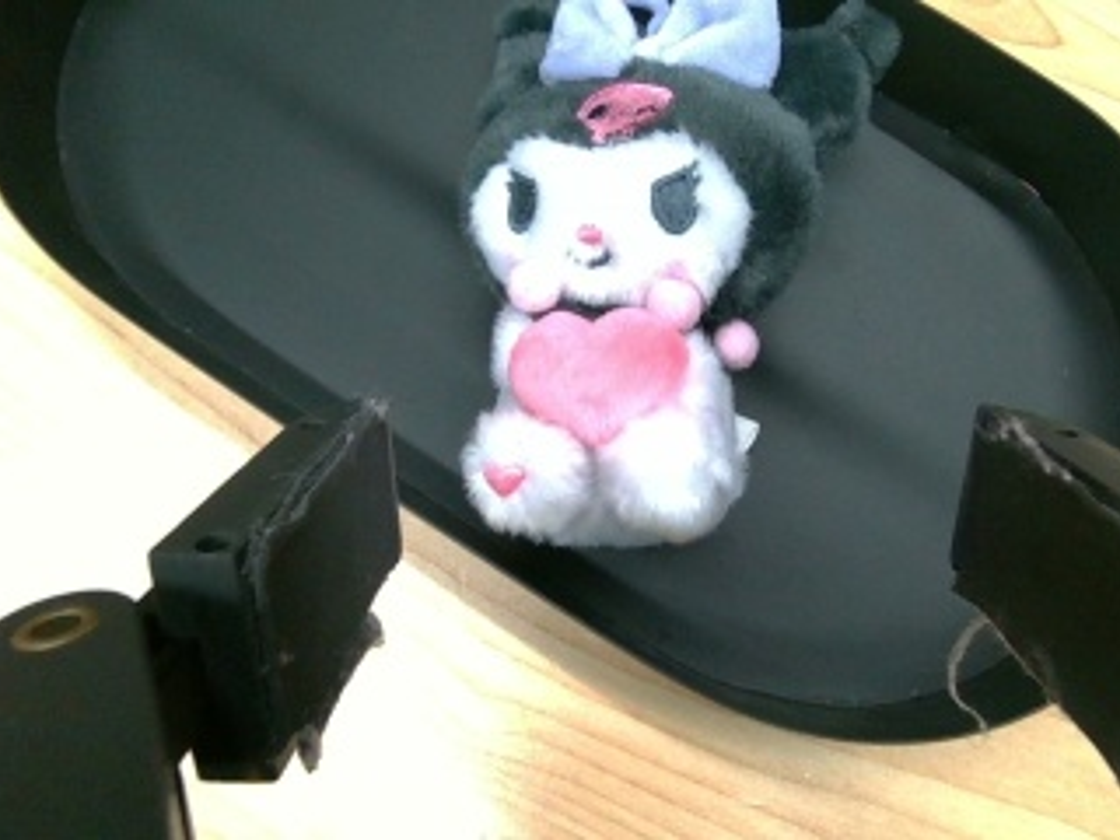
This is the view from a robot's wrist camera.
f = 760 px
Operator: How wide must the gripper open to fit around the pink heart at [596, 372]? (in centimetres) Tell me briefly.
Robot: The pink heart at [596, 372] measures 2.8 centimetres across.
